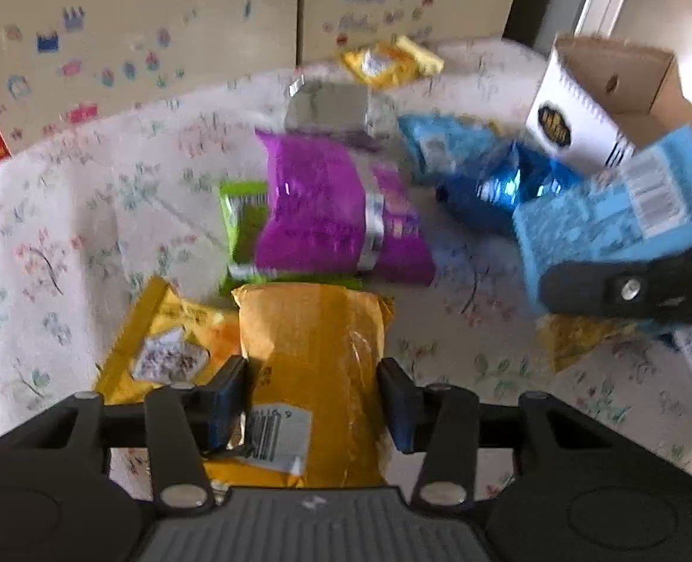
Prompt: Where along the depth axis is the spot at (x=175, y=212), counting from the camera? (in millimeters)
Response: Around 250mm.

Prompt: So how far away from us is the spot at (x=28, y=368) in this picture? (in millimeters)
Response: That's 181mm.

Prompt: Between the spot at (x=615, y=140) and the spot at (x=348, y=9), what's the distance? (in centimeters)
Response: Approximately 24.3cm.

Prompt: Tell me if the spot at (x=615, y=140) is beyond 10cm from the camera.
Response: yes

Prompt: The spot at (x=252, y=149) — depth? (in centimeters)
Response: The spot at (x=252, y=149) sits about 28.9cm away.

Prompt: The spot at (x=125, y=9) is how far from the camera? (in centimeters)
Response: I'd say 23.8cm.

